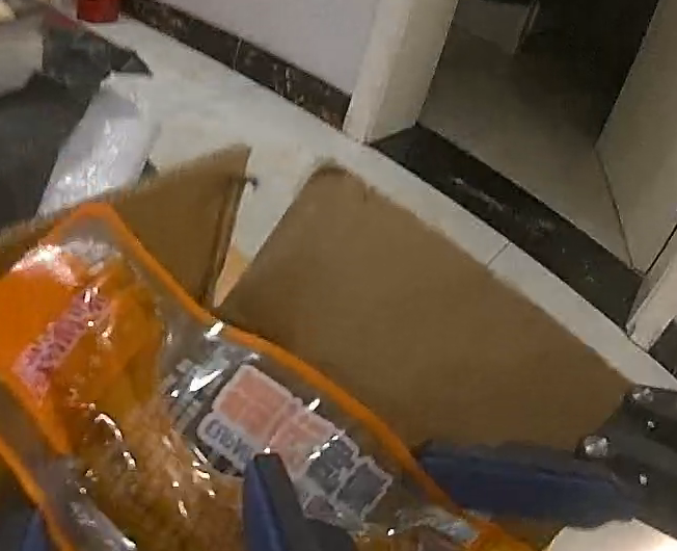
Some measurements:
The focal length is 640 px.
Need to know the nearer one: the spot at pixel <48, 189> or the open cardboard box seen at <414, 312>.
Closer: the open cardboard box seen at <414, 312>

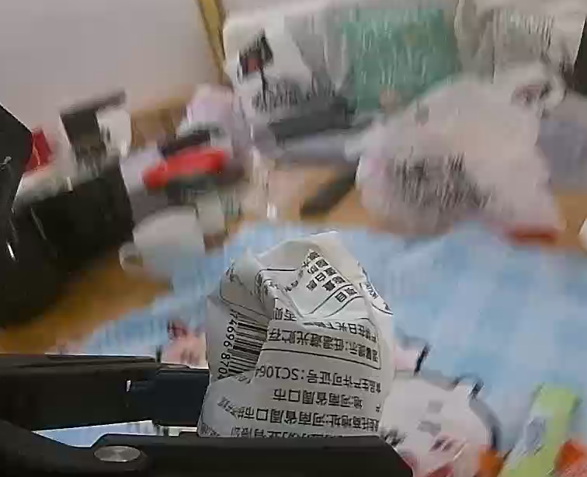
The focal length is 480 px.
Need to know the nearer one: the green packet seen at <526, 458> or the spot at pixel <307, 370>.
Closer: the spot at pixel <307, 370>

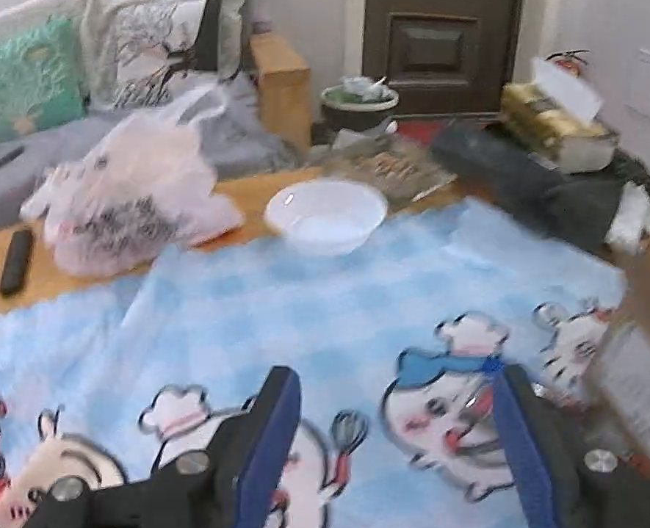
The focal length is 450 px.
Need to know the nearer one: the full plastic bag seen at <142, 203> or the white bowl seen at <326, 214>.
Closer: the full plastic bag

